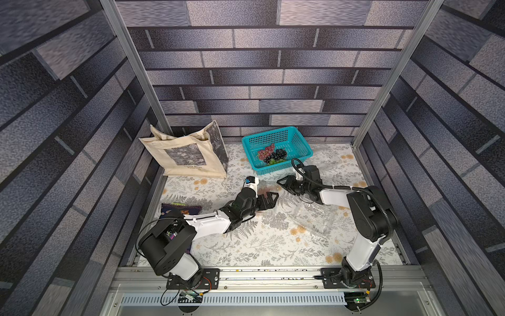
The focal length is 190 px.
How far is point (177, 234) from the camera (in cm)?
50.2
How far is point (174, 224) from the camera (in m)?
0.51
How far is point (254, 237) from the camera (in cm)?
86.2
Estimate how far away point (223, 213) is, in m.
0.65
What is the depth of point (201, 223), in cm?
52.7
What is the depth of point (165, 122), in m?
1.12
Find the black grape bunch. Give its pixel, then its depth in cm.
(279, 153), 112.8 cm
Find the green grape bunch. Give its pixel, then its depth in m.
(272, 161), 1.083 m
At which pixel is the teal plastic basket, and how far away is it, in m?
(267, 152), 1.147 m
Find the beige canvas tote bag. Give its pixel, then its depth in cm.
(203, 153), 94.8 cm
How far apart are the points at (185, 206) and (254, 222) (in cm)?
35.1
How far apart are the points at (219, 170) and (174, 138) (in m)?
0.28
